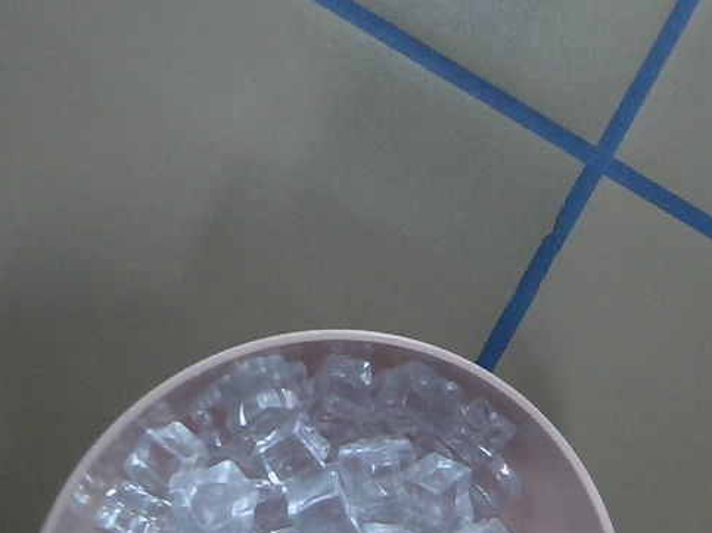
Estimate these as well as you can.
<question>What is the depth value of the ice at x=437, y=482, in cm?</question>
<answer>Around 25.6 centimeters.</answer>
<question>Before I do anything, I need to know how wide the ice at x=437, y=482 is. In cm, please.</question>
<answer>Around 2.3 centimeters.</answer>
